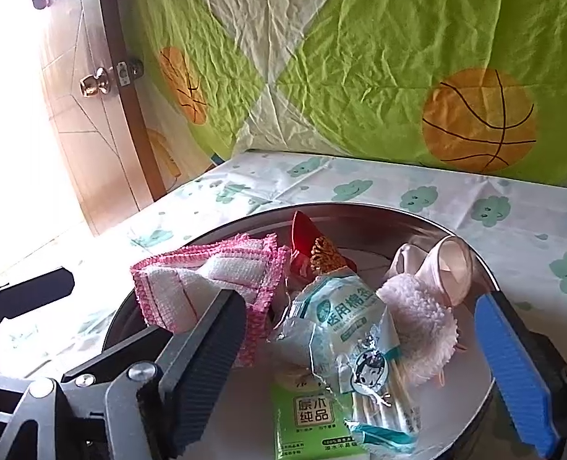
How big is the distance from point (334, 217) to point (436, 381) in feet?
0.57

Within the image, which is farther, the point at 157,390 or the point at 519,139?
the point at 519,139

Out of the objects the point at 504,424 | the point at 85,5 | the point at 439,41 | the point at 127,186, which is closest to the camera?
the point at 504,424

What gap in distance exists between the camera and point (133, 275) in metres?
0.24

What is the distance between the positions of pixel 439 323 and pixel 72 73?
1112mm

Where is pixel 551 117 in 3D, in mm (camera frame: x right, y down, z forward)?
(293, -123, 329)

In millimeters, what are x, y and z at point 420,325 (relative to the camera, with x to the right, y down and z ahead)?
(74, 54, 197)

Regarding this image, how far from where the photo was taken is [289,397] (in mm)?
214

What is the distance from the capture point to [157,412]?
0.248 ft

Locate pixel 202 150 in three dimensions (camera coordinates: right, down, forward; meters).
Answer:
(-0.184, -0.171, 0.824)

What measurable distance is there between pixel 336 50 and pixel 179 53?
362mm

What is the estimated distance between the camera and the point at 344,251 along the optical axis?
0.36 m

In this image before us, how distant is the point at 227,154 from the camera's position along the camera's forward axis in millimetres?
761

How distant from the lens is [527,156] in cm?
38.2

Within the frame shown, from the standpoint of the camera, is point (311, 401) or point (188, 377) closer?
point (188, 377)

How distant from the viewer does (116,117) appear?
83.3 cm

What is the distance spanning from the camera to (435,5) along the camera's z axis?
1.110 feet

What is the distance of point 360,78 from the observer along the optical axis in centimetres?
45.8

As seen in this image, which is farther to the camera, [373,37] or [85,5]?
[85,5]

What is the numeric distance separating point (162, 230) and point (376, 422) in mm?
427

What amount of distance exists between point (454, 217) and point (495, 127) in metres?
0.12

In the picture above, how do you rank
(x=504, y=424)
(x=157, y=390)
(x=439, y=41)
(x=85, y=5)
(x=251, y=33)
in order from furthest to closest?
1. (x=85, y=5)
2. (x=251, y=33)
3. (x=439, y=41)
4. (x=504, y=424)
5. (x=157, y=390)
